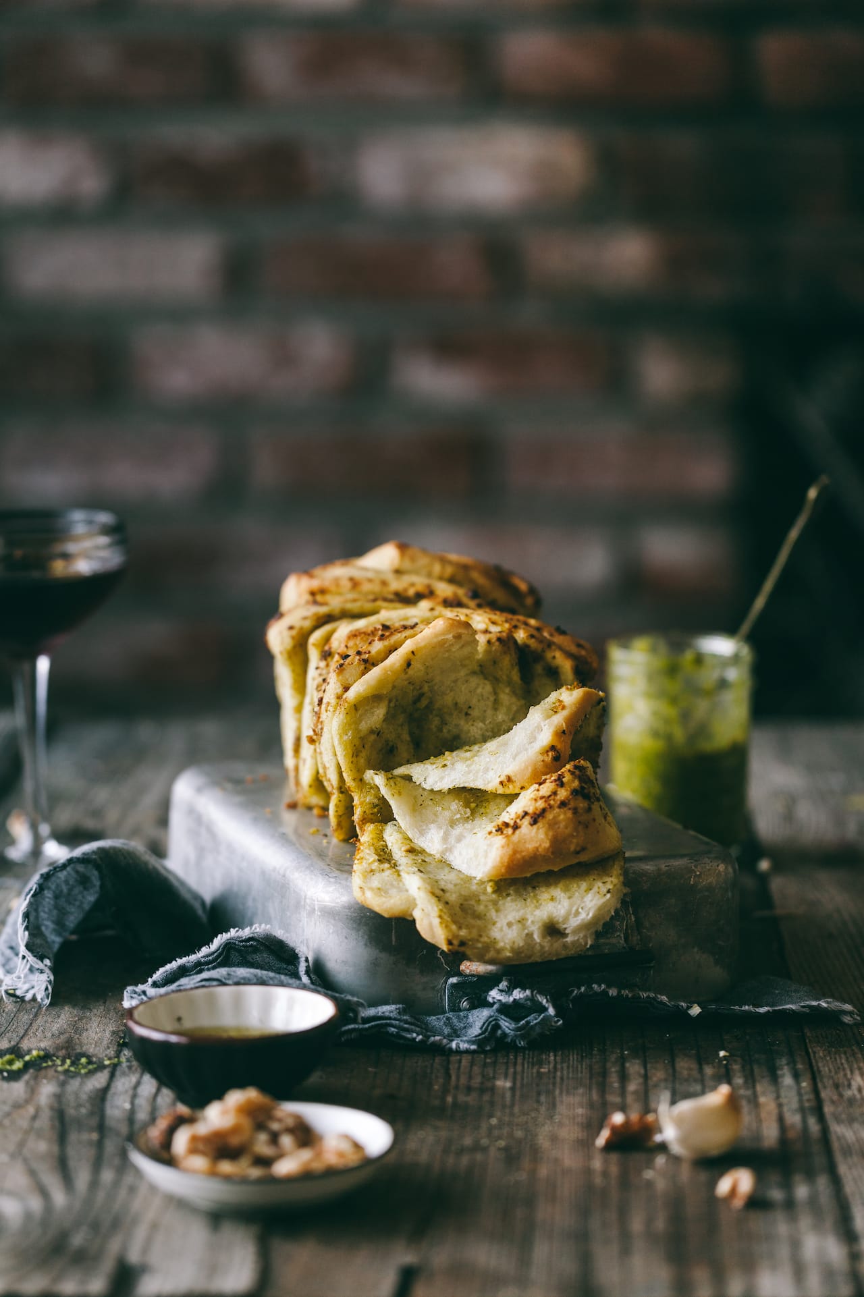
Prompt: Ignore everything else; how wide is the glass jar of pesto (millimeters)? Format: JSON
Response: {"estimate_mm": 78}

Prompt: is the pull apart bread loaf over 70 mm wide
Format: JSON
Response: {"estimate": true}

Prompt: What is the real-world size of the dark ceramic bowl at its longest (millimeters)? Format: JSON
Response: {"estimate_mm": 80}

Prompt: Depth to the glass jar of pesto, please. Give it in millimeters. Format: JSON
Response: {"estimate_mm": 1215}

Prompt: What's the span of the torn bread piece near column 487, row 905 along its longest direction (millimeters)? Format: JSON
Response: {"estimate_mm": 107}

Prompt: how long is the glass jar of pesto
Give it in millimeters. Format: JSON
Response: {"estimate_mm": 115}

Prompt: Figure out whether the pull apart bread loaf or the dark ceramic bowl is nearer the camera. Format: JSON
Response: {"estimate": "dark ceramic bowl"}

